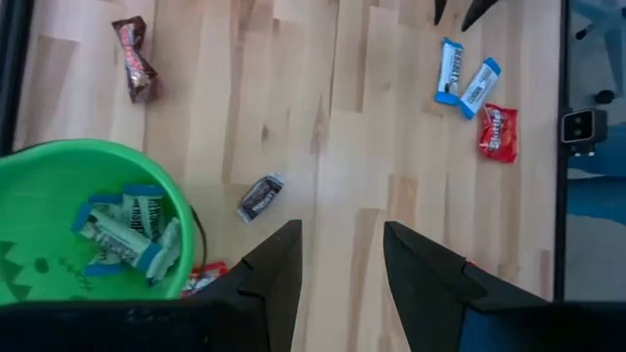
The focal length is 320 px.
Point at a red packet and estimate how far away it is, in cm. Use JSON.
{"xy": [499, 136], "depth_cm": 45.1}
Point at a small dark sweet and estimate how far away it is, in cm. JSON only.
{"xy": [144, 79], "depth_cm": 35.9}
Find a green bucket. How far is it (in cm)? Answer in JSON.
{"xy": [64, 170], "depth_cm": 27.2}
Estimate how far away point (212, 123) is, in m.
0.39
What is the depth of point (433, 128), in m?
0.45
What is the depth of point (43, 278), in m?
0.28
